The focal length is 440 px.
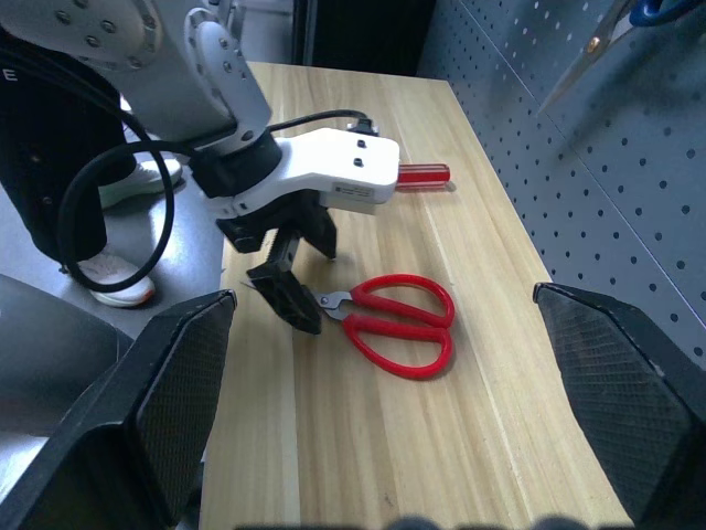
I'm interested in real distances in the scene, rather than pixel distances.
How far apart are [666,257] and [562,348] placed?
243 mm

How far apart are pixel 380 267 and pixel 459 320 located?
79mm

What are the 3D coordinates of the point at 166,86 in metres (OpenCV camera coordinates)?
(-0.082, -0.083, 0.197)

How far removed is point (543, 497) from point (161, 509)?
26.8 centimetres

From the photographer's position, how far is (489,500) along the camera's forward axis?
25.9 centimetres

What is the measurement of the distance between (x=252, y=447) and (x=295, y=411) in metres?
0.034

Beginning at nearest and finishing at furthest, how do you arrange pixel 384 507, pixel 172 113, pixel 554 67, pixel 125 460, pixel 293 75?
pixel 125 460, pixel 172 113, pixel 384 507, pixel 554 67, pixel 293 75

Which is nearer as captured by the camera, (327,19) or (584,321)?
(584,321)

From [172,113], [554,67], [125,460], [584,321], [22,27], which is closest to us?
[125,460]

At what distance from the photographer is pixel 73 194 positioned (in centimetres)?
21.3

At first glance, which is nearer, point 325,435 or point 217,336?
point 217,336

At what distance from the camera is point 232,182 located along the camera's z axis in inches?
9.35

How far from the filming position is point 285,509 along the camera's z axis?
24.2 cm

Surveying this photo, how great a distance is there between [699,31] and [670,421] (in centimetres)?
30.0

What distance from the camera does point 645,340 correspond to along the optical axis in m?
0.071

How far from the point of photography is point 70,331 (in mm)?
336

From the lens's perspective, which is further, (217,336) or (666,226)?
(666,226)

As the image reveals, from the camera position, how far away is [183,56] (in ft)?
0.613

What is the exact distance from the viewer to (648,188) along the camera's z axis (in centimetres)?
29.0

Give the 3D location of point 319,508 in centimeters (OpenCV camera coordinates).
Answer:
(-1.5, 13.5, 24.4)

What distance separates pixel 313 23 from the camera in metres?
0.789

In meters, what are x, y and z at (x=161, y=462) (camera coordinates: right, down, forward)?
(-0.028, 0.029, 0.065)

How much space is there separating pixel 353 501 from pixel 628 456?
21.0cm
